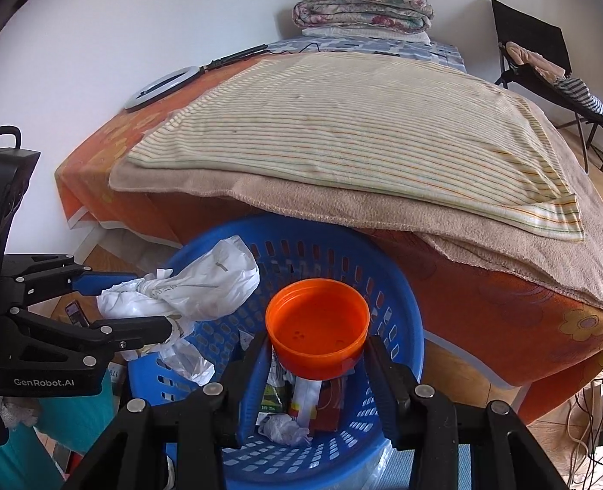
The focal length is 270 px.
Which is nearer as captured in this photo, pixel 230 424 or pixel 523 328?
pixel 230 424

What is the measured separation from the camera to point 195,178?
0.229m

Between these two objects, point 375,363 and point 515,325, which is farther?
point 515,325

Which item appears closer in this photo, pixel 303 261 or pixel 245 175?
pixel 245 175

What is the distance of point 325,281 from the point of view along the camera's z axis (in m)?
0.126

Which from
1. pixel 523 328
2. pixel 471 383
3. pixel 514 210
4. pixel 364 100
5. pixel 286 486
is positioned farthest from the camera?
pixel 471 383

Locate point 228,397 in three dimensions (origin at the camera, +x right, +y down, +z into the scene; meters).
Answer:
(-0.023, 0.045, 0.068)

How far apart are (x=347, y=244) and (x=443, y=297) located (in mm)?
104

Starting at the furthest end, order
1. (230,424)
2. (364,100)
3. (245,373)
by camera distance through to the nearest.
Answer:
(364,100), (245,373), (230,424)

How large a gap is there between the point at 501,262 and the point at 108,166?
0.515 meters

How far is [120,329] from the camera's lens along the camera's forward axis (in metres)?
0.113

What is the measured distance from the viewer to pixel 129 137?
1.312 feet

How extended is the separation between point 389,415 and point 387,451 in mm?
347

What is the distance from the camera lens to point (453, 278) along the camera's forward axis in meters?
0.190

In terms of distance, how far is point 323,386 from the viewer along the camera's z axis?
35.1cm

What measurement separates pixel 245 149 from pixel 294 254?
126 mm

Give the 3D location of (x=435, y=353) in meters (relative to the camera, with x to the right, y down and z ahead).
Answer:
(0.223, 0.177, 0.373)

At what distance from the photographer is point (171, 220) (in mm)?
352

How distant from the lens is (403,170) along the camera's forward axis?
19.8 centimetres

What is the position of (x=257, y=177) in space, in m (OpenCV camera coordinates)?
(-0.037, -0.056, 0.214)

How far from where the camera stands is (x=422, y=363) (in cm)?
15.5

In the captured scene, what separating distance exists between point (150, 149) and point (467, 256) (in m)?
0.353

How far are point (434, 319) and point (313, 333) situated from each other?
0.643ft
